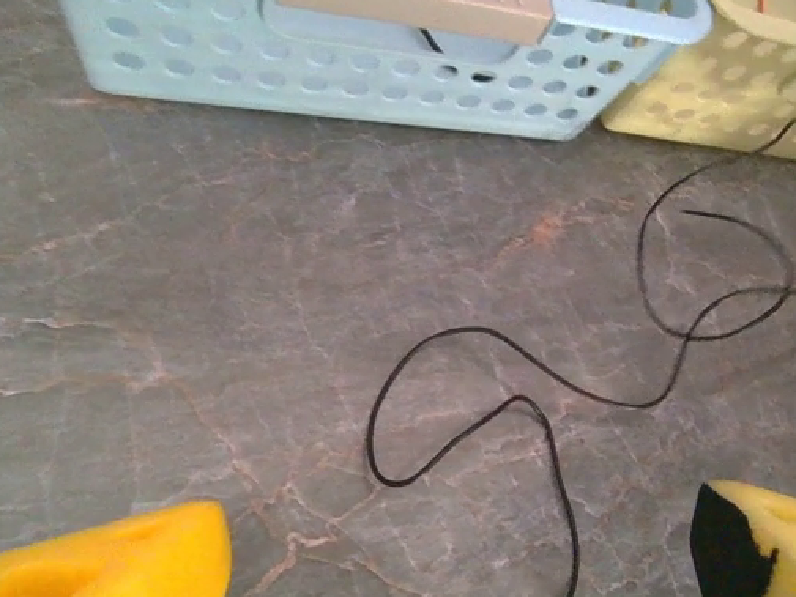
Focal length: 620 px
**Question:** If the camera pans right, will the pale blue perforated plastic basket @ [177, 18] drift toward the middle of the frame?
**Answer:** no

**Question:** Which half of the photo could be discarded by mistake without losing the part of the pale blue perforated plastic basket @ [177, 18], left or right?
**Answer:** right

